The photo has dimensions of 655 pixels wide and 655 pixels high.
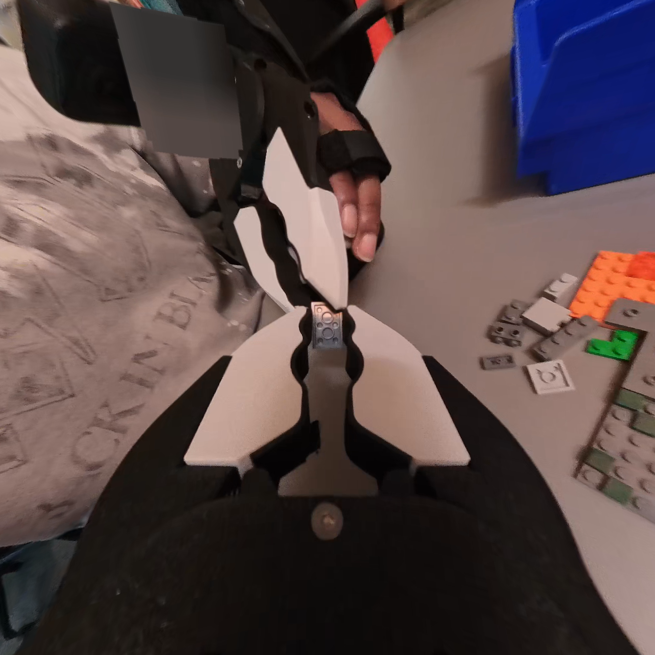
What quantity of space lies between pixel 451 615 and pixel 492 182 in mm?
285

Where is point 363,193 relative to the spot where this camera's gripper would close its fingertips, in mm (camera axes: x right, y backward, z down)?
(21, -12, -67)

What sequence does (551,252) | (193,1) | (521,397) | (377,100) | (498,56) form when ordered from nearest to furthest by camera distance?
(521,397) < (551,252) < (498,56) < (377,100) < (193,1)

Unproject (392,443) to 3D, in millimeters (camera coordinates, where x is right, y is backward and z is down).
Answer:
(16, -66, 28)

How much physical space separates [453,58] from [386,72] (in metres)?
0.129

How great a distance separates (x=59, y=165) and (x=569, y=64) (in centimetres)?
36.3

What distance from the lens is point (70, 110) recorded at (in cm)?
12.5

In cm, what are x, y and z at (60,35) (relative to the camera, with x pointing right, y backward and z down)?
(-10.1, -10.4, -11.1)

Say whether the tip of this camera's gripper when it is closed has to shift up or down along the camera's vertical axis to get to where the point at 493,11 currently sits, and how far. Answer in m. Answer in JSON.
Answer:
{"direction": "up", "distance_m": 0.417}

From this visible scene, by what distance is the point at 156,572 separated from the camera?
4.3 cm

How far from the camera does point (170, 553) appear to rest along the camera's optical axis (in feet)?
0.149

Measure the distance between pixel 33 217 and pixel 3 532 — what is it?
227 mm

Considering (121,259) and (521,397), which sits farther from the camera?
(121,259)

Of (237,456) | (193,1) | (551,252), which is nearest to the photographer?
(237,456)

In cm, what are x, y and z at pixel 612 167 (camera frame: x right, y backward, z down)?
(18.1, -17.4, -10.1)

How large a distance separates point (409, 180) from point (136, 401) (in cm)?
33.6

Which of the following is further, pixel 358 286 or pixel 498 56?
pixel 498 56

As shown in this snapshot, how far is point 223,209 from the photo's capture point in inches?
7.41

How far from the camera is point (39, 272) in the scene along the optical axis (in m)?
0.205

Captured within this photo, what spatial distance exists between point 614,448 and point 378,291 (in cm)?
16.9

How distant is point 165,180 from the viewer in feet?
1.084

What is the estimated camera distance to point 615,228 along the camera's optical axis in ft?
0.558

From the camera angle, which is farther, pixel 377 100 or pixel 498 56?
pixel 377 100

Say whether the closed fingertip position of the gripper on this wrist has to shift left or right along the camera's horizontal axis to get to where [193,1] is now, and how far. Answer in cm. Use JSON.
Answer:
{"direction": "left", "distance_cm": 31.0}

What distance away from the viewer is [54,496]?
0.200 m

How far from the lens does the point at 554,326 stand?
15.4 centimetres

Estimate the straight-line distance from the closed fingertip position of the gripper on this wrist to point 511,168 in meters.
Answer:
0.218
